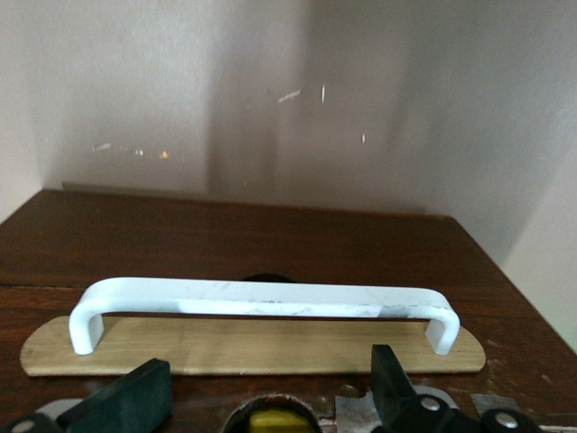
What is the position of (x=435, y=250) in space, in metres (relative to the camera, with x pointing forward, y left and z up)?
(0.260, -0.108, -0.022)

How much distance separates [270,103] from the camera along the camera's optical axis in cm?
25.0

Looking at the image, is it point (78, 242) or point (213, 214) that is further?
point (213, 214)

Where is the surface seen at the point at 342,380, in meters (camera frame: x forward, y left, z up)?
(0.158, -0.023, -0.072)

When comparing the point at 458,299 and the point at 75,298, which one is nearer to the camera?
the point at 75,298

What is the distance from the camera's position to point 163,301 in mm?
134

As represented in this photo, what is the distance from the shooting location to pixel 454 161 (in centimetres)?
28.8

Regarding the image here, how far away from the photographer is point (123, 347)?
153 millimetres

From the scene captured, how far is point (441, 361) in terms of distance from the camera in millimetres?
169

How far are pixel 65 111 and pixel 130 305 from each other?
17.7 cm

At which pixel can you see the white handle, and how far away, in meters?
(261, 302), 0.139 meters

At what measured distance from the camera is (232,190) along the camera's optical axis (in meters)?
0.28

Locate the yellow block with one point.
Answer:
(270, 421)

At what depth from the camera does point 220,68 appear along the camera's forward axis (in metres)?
0.23

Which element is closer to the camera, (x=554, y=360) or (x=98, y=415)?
(x=98, y=415)

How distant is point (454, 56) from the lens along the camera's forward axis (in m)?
0.24

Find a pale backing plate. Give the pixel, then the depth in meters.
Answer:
[252, 345], 0.163 meters

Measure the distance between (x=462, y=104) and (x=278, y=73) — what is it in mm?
141

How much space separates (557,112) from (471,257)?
0.14 m

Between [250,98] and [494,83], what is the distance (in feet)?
0.59
